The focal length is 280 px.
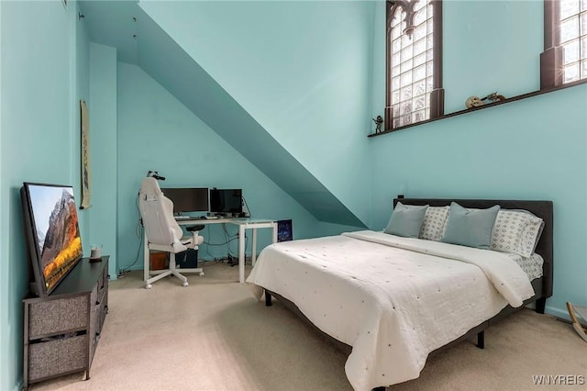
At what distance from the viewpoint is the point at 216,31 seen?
3084 mm

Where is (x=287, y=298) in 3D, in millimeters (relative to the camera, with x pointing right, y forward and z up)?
(-46, 2168, -803)

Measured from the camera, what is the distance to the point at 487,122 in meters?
2.87

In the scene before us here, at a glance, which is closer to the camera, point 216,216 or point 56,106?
point 56,106

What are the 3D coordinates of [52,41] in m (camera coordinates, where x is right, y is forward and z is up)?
(-1.74, 2.02, 1.11)

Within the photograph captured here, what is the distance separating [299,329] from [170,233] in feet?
5.98

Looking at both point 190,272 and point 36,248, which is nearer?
point 36,248

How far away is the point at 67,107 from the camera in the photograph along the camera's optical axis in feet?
7.88

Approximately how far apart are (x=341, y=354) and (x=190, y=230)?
230 cm

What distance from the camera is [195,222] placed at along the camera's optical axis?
12.1 feet

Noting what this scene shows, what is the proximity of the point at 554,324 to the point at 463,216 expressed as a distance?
1051 millimetres

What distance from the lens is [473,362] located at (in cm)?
174

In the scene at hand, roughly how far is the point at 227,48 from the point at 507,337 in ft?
12.2

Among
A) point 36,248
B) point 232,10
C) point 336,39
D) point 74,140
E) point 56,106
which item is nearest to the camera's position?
point 36,248

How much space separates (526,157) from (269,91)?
275cm

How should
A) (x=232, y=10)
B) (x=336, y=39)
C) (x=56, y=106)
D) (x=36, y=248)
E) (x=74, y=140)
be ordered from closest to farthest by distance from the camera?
(x=36, y=248) → (x=56, y=106) → (x=74, y=140) → (x=232, y=10) → (x=336, y=39)

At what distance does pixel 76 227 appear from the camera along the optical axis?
225cm

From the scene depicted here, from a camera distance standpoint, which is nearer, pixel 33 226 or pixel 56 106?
pixel 33 226

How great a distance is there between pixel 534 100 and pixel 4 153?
381 cm

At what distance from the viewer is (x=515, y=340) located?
200cm

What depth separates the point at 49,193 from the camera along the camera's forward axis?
1.75 metres

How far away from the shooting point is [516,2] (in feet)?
8.78

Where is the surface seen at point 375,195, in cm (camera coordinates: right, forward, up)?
(126, 428, 1)
